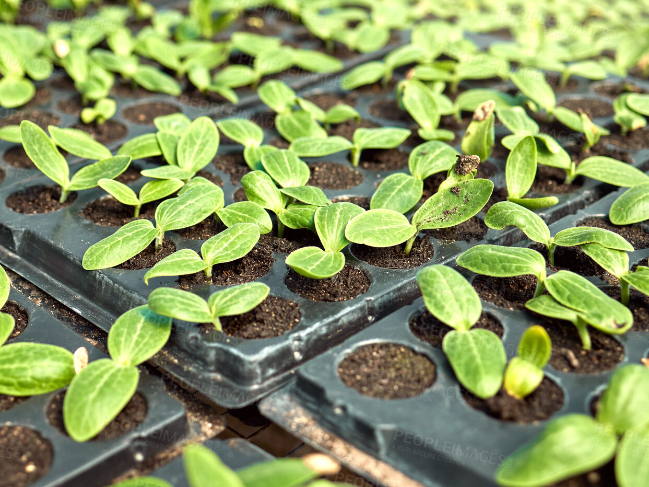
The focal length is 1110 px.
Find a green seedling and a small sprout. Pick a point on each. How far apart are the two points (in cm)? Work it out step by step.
Green seedling: at (423, 218), depth ~ 54.2 cm
Small sprout: at (541, 231), depth ~ 52.9 cm
Difference across the image ~ 5.5 cm
Depth difference = 54.2 - 52.9 = 1.3 cm
Total distance = sqrt(difference across the image**2 + depth difference**2) = sqrt(5.5**2 + 1.3**2) = 5.7 cm
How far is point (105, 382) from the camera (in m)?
0.455
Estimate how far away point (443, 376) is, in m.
0.465
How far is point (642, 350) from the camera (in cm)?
47.6
